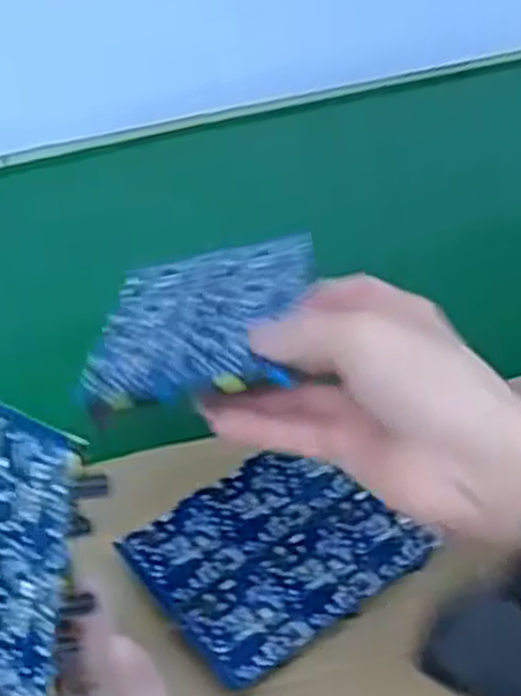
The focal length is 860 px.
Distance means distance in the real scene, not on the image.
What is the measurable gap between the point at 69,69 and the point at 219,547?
1017 millimetres

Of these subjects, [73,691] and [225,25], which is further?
[225,25]

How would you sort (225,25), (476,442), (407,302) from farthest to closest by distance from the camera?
1. (225,25)
2. (407,302)
3. (476,442)

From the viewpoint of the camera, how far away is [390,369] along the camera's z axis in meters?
0.296

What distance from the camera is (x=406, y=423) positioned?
0.296m

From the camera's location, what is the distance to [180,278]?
44.1cm

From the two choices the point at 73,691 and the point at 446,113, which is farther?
the point at 446,113

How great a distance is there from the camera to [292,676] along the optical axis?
1.219ft

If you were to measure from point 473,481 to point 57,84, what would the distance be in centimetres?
113.9

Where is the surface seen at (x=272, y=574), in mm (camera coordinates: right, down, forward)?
(6, 106, 397)

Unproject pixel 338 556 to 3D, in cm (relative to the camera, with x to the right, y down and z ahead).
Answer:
(3.7, 9.9, 40.5)

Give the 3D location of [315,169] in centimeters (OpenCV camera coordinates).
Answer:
(7.0, -23.3, 120.3)

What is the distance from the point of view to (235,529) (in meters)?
0.414

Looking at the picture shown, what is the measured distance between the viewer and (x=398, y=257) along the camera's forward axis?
1.189 metres

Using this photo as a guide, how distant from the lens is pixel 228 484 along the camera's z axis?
43.4cm

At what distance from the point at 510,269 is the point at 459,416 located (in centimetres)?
85.3

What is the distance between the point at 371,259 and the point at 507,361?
22.6cm

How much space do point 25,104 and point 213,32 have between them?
0.289 metres

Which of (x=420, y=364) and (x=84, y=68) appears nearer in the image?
(x=420, y=364)

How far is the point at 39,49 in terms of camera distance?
1.254 metres

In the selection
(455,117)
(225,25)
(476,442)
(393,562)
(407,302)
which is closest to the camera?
(476,442)

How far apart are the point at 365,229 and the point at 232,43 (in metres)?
0.310

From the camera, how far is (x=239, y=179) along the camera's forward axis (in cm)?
125.9
